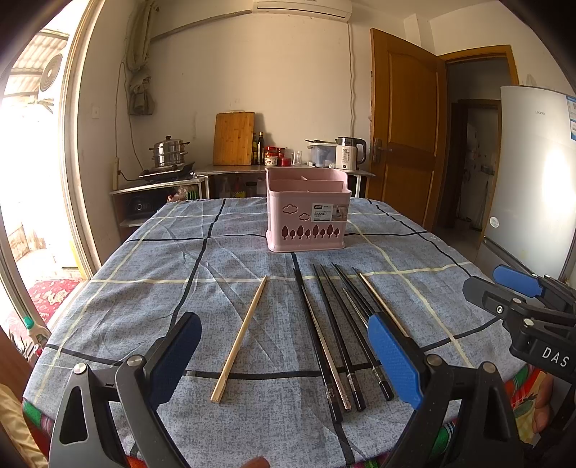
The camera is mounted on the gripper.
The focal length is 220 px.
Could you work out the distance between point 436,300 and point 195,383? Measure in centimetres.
32.2
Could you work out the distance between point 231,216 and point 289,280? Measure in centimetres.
31.1
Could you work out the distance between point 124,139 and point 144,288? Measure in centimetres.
161.8
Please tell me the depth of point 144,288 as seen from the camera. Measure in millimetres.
279
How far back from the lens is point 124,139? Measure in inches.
46.4
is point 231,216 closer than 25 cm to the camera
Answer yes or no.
No
